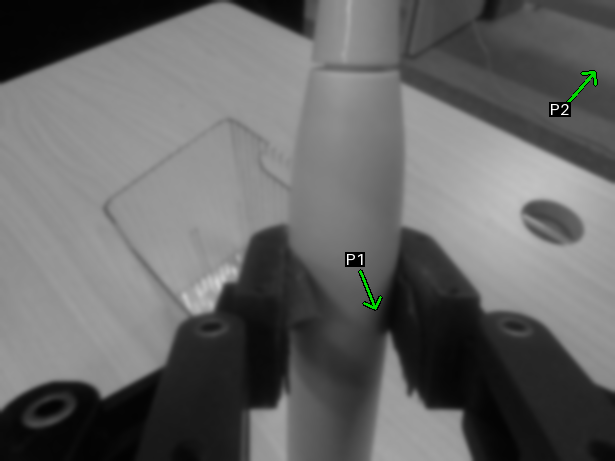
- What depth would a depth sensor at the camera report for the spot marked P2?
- About 186.5 centimetres.
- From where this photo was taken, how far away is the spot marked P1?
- About 9.0 centimetres.
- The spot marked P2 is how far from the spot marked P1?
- About 229.3 centimetres.
